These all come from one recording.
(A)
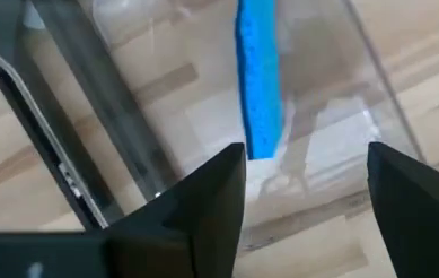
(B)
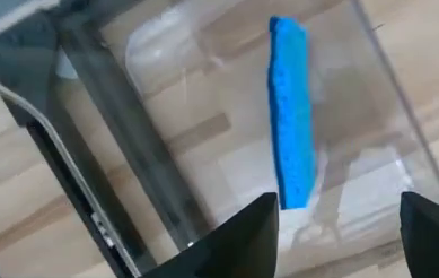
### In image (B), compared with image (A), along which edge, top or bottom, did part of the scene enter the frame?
Top.

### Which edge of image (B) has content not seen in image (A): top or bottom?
Top.

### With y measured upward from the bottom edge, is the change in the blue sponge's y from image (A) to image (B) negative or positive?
Negative.

